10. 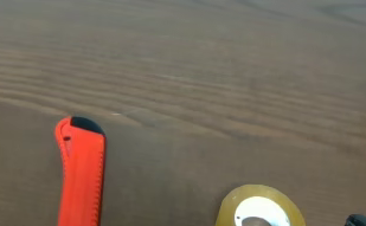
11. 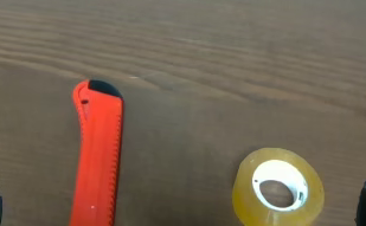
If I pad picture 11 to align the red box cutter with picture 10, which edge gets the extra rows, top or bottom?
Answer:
top
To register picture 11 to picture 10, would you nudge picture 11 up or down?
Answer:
down
